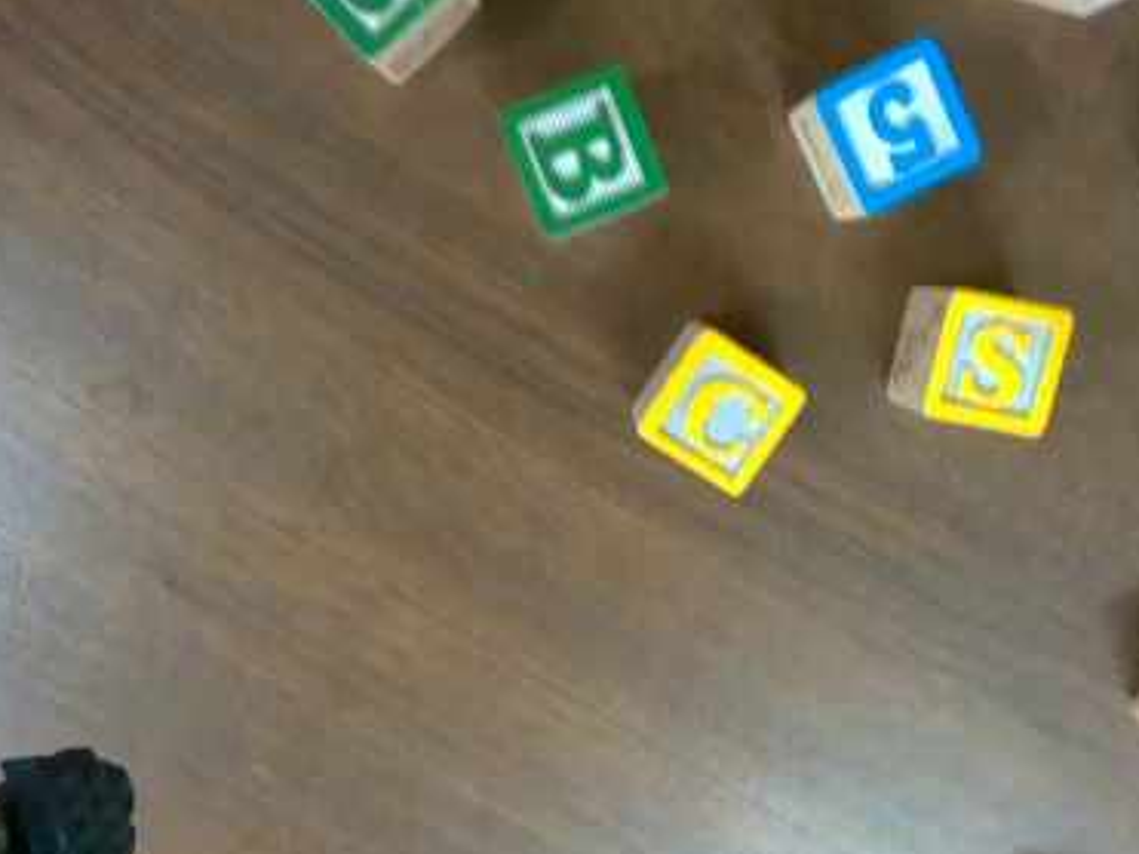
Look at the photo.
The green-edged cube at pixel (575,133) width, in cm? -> 3.0 centimetres.
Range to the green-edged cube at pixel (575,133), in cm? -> 22.2 centimetres.
